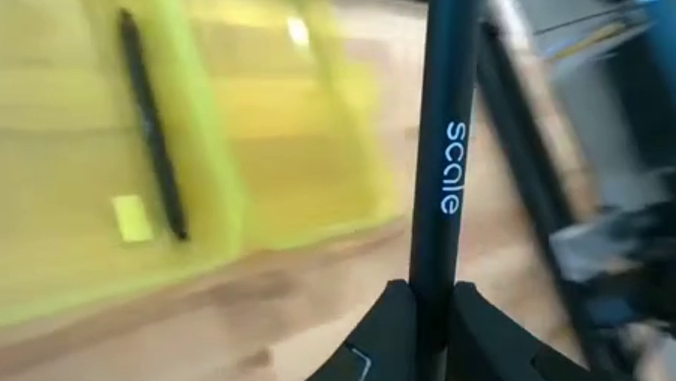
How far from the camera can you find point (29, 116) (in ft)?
0.852

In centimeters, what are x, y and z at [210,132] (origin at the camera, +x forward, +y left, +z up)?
(31.7, 7.9, 3.6)

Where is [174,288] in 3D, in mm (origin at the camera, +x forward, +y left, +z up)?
(269, 88, -53)

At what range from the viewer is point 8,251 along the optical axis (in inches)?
9.15

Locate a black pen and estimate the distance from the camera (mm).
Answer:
(444,141), 93 mm

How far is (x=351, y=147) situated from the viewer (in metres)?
0.385

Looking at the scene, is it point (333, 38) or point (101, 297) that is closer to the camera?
point (101, 297)

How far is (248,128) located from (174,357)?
153 millimetres

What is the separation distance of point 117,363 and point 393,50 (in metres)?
0.348

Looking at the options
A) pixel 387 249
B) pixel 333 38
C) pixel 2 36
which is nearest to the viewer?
pixel 2 36

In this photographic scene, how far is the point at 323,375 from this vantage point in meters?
0.064

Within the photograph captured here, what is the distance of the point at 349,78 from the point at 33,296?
10.78 inches

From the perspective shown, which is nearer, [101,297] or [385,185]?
[101,297]

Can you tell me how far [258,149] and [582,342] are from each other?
0.381 m

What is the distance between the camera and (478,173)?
18.74 inches

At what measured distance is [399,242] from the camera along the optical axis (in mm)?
379

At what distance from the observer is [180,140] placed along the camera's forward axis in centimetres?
30.4

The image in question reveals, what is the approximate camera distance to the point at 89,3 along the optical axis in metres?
0.300
